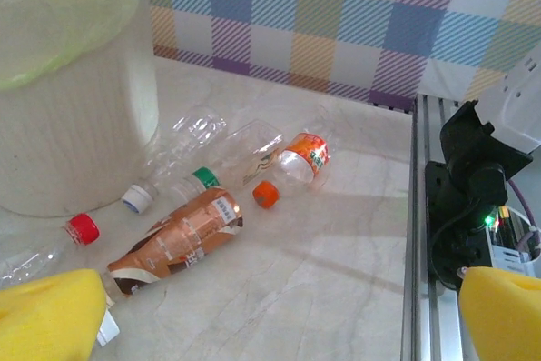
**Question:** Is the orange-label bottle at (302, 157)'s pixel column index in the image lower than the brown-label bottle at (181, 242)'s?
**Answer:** no

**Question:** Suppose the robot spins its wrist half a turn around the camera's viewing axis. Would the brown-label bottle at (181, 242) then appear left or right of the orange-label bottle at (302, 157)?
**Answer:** right

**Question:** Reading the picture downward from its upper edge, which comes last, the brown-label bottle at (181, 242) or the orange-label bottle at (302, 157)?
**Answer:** the brown-label bottle

